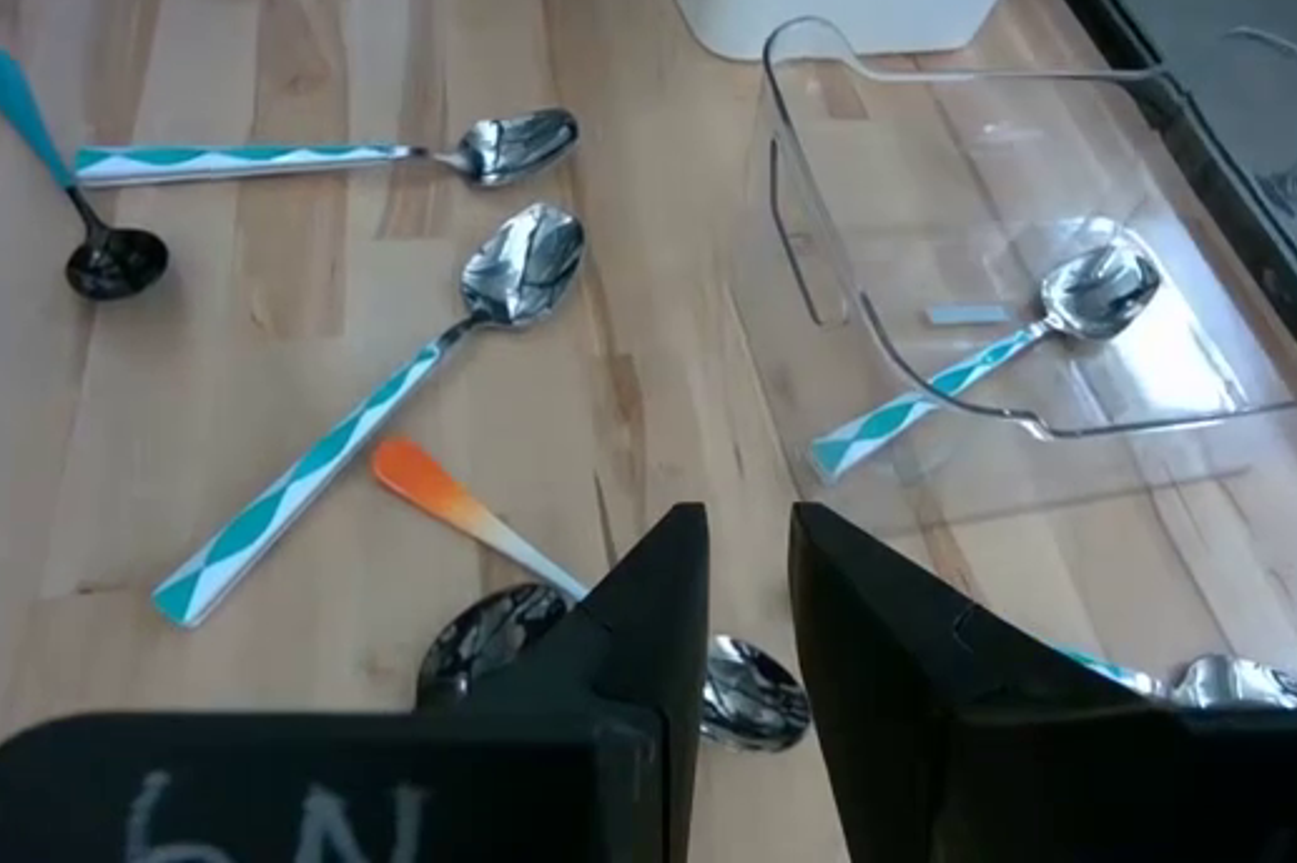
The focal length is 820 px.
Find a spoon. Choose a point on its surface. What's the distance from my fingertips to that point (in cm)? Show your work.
Where the fingertips would meet: pixel (766, 544), depth ≈ 10.9 cm
Spoon: pixel (523, 269), depth ≈ 31.9 cm
Forward = object depth - fingertip depth = 31.9 - 10.9 = 21.0 cm
Right of the fingertips ≈ -7.5 cm
Down from the fingertips ≈ -7.1 cm
Total distance = sqrt(forward^2 + right^2 + down^2) = sqrt(21.0^2 + (-7.5)^2 + (-7.1)^2) = 23.4 cm
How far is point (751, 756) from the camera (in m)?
0.259
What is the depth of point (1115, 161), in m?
0.460
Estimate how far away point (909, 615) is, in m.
0.074
